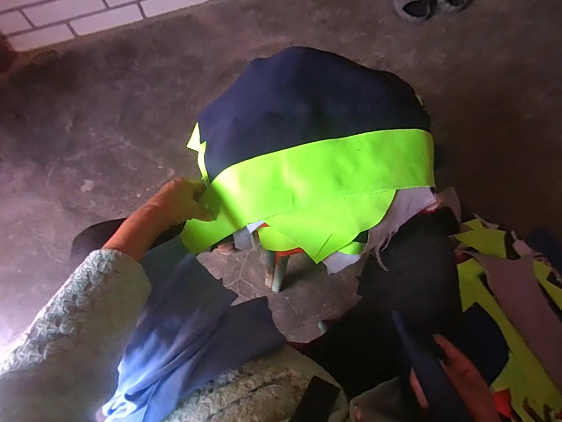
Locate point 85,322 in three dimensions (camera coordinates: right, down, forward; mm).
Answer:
(-185, 106, 280)

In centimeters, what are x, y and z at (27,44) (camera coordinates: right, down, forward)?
(-81.1, -53.0, 94.7)

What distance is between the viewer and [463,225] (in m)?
0.775

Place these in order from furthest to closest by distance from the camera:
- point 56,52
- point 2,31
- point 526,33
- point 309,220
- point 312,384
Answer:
point 526,33, point 56,52, point 2,31, point 309,220, point 312,384

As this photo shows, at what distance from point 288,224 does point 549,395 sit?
77.2 cm

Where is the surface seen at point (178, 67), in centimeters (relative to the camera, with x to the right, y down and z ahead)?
(-34.7, -48.9, 100.8)

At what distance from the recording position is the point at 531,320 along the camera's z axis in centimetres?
71.5

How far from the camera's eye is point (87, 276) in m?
0.306

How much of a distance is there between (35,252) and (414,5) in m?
1.443

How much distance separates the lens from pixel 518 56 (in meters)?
1.072

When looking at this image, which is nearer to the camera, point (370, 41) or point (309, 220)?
point (309, 220)

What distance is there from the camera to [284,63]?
0.473m

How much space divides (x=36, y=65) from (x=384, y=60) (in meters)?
1.179

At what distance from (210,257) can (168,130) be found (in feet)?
1.404

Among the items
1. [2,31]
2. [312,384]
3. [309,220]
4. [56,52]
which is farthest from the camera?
[56,52]

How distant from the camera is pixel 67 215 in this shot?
2.664ft

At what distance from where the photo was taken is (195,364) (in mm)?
368

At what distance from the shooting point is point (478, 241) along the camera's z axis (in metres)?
0.762

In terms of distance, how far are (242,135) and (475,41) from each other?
42.80 inches

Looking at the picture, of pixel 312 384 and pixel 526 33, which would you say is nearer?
pixel 312 384

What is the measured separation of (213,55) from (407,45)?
26.85 inches

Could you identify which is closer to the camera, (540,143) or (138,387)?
(138,387)

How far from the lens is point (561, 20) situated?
1.102m
